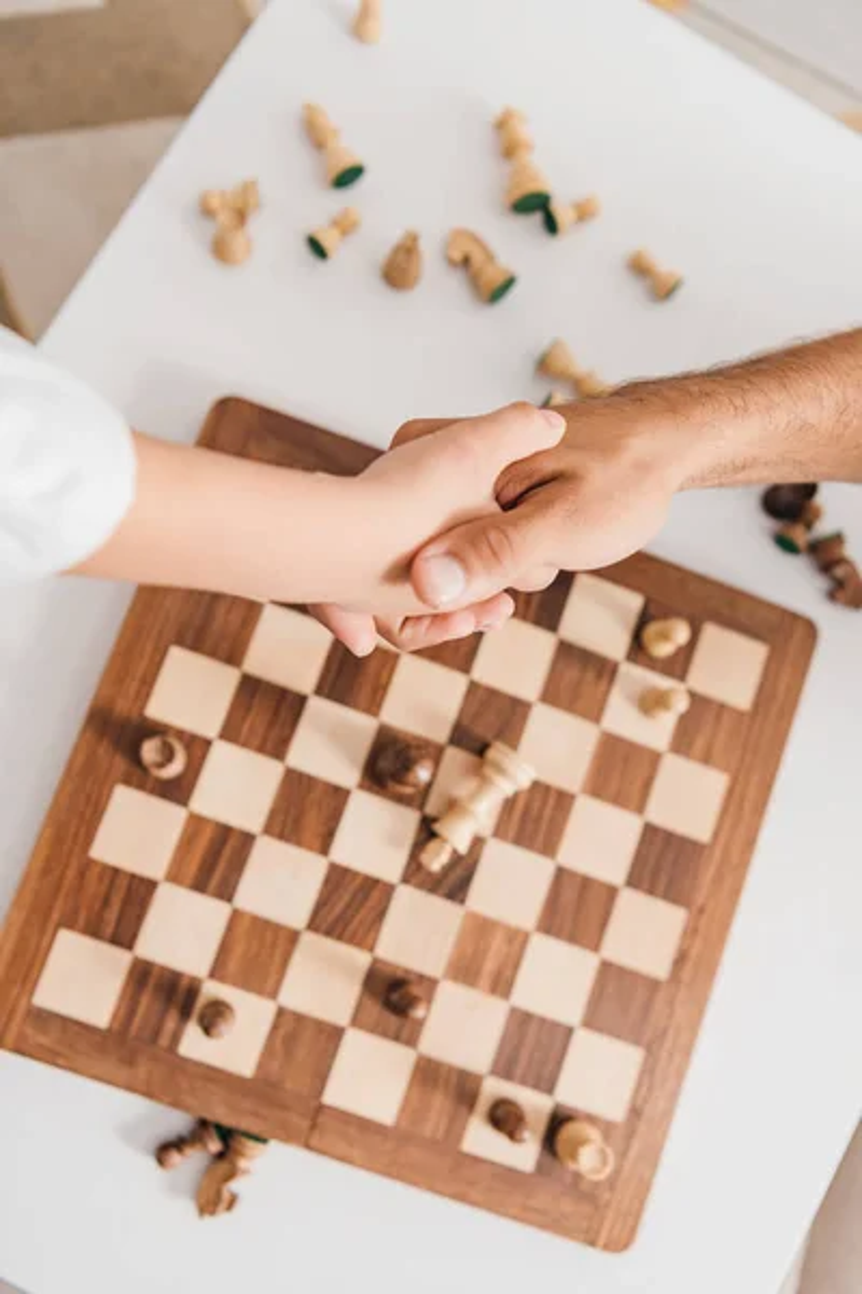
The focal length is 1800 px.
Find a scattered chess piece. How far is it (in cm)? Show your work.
Position in the image: (477, 805)
Endpoints: (425, 865), (518, 755)
Span in pixels = √((518 - 425)² + (865 - 755)²) = 144 px
True span ≈ 7.3 cm
Depth = focal length · true span / span in pixels = 1800 · 7.3 / 144 = 91.2 cm
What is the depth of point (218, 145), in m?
0.94
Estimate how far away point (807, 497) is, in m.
0.97
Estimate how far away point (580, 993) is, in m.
0.93
